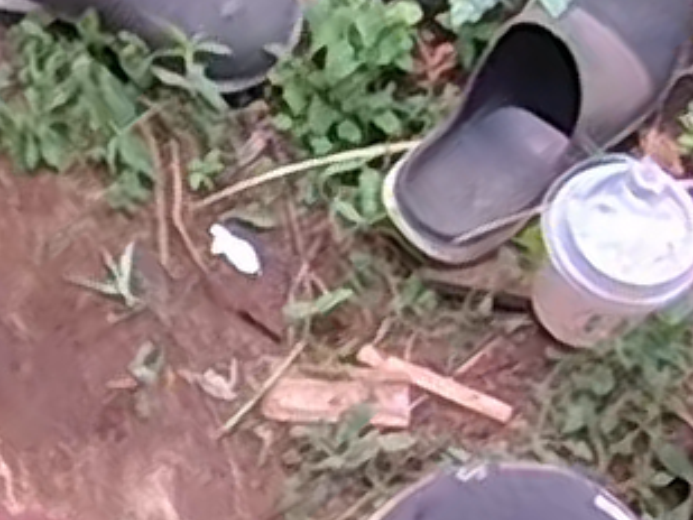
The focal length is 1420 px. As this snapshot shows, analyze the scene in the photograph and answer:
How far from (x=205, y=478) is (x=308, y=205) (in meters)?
0.20

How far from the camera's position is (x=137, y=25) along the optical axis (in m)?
0.93

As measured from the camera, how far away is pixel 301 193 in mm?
941

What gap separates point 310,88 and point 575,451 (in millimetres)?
294

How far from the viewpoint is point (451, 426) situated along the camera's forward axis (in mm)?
865

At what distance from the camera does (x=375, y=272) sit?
909 mm

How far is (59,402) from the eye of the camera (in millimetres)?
854

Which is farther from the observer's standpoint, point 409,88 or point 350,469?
point 409,88

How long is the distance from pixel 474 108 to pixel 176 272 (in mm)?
220

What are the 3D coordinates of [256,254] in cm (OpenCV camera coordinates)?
(-5.9, -0.3, 92.4)

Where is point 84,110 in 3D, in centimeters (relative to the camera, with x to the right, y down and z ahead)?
(-17.5, -9.9, 94.8)

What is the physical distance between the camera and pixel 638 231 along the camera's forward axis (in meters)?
0.81

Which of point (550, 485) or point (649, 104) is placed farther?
point (649, 104)

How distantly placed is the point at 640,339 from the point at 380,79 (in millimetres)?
255

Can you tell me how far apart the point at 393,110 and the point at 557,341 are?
19.2cm

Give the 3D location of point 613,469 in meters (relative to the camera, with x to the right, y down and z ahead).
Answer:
(0.158, 0.125, 0.842)

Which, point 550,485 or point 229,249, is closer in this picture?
point 550,485

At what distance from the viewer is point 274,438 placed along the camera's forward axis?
33.37 inches

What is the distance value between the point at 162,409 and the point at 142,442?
0.03 meters

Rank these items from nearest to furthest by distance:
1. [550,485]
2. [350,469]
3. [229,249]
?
[550,485]
[350,469]
[229,249]

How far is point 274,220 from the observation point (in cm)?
93.6

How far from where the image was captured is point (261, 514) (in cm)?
81.9

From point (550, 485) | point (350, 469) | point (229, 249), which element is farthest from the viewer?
point (229, 249)
